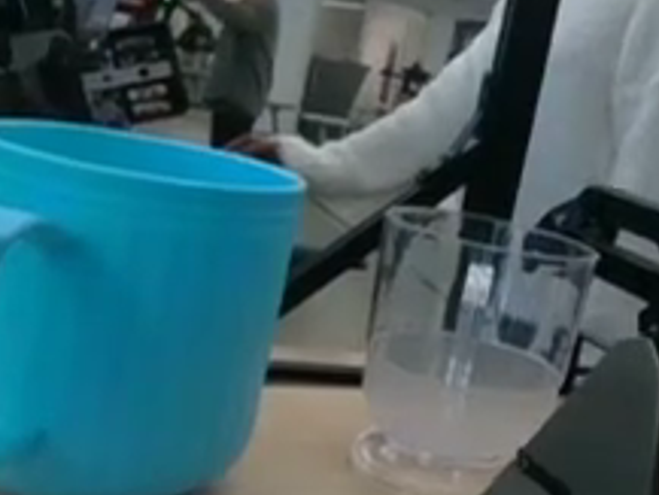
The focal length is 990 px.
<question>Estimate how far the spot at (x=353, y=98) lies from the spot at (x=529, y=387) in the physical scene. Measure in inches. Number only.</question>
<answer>182.9</answer>
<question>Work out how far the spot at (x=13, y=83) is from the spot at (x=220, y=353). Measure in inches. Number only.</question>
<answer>12.1</answer>
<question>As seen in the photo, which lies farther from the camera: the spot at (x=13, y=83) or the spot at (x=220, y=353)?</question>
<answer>spot at (x=13, y=83)</answer>
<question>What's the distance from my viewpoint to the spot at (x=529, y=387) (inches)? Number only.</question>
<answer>13.1</answer>
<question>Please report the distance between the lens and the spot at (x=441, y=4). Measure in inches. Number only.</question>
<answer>189.2</answer>
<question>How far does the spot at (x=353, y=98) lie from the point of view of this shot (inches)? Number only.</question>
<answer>193.4</answer>
